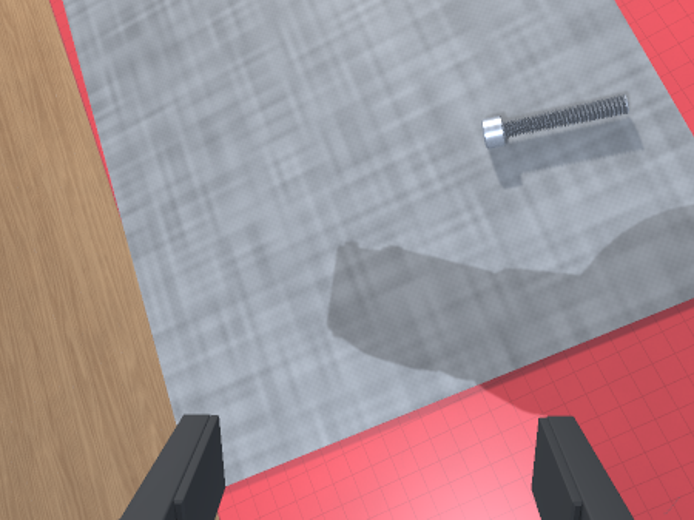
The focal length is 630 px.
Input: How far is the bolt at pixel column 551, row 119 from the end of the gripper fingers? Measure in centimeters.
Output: approximately 15.6 cm
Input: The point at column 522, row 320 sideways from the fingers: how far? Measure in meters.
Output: 0.056 m to the right
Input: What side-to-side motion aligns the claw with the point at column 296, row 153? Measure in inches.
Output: 1.5 in to the left
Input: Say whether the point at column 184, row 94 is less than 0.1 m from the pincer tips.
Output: no
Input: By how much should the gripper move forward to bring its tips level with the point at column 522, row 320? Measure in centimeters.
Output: approximately 9.9 cm
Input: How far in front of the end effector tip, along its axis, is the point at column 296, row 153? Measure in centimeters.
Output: approximately 16.1 cm
